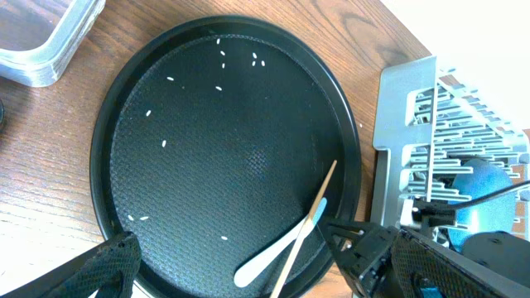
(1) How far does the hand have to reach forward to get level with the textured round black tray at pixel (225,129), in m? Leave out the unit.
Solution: 0.229
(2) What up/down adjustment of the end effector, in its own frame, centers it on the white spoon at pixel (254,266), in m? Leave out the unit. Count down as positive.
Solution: 0.198
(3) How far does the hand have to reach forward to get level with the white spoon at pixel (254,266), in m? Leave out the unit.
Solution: 0.160
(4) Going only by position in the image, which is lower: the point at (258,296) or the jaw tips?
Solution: the point at (258,296)
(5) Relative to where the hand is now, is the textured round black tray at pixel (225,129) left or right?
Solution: left
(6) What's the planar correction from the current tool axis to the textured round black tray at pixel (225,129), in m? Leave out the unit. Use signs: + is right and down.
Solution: (-0.049, 0.048)
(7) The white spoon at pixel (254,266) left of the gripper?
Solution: yes
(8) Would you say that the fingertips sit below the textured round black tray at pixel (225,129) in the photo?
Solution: yes
